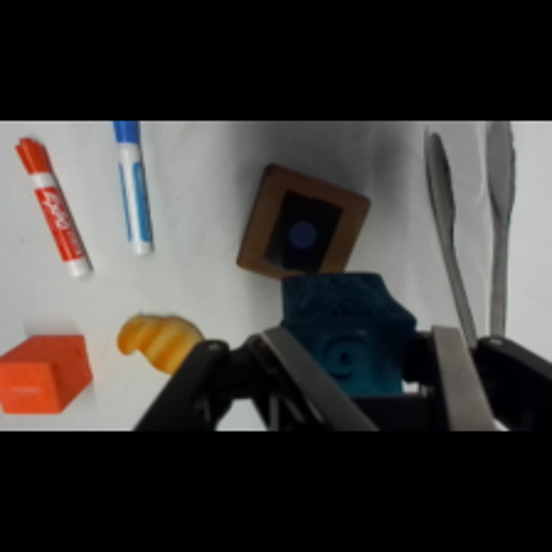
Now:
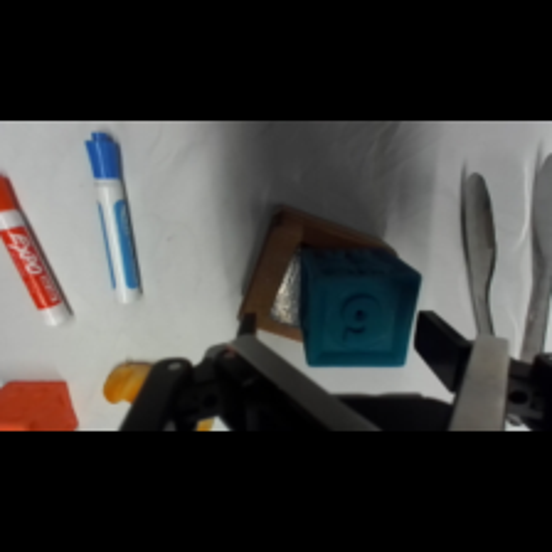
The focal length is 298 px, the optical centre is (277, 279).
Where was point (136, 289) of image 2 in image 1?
[149, 243]
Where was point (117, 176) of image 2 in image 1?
[135, 141]
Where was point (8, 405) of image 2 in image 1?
[33, 349]
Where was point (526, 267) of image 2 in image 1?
[486, 221]
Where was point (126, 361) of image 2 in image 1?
[138, 313]
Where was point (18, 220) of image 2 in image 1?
[51, 181]
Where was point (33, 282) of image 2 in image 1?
[61, 236]
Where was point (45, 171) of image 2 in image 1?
[75, 139]
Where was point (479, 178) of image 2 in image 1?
[437, 139]
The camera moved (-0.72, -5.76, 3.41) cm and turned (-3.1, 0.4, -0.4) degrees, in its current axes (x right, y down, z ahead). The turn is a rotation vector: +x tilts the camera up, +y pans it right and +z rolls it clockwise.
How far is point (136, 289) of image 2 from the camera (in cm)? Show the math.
Same point in image 1: (149, 243)
Lens distortion: small
Corrected for the turn = (149, 243) rotated by (3.1, -0.4, 0.4) degrees = (146, 225)
Shift in y = 225 - 289 = -64 px
Pixels from centre = 225 - 279 = -54 px
Depth = (focal length × move down - pixels from centre × move ahead) / shift = (298 × (-5.76) - (-54) × 3.41) / (-64) = (-1716.48 - (-184.14)) / (-64) = -1532.34 / (-64) = 23.9 cm
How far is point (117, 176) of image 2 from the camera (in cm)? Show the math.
Same point in image 1: (135, 141)
Lens distortion: small
Corrected for the turn = (135, 141) rotated by (3.1, -0.4, 0.4) degrees = (130, 119)
Shift in y = 119 - 176 = -57 px
Pixels from centre = 119 - 279 = -160 px
Depth = (focal length × move down - pixels from centre × move ahead) / shift = (298 × (-5.76) - (-160) × 3.41) / (-57) = (-1716.48 - (-545.6)) / (-57) = -1170.88 / (-57) = 20.5 cm
